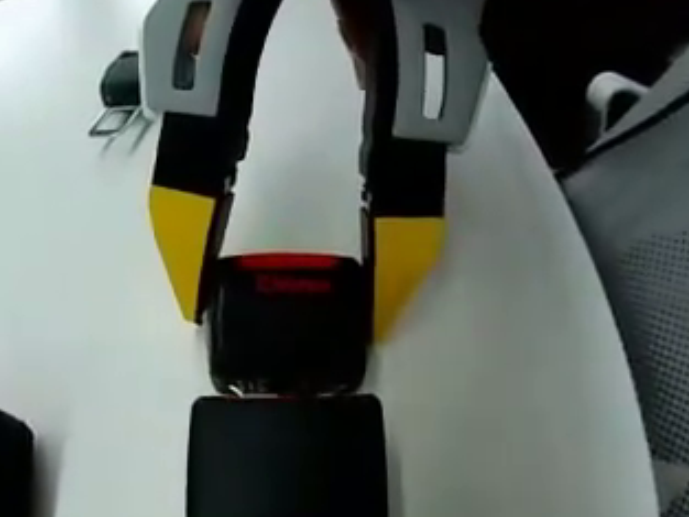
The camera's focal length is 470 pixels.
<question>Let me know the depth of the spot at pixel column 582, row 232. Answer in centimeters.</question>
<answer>23.0 centimeters</answer>
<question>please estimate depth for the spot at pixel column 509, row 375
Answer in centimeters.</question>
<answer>15.6 centimeters</answer>
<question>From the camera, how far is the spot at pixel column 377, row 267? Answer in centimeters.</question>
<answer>14.0 centimeters</answer>
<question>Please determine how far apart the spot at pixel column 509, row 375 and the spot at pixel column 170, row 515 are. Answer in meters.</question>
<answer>0.122 meters</answer>
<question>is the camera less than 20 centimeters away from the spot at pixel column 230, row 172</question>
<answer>yep</answer>
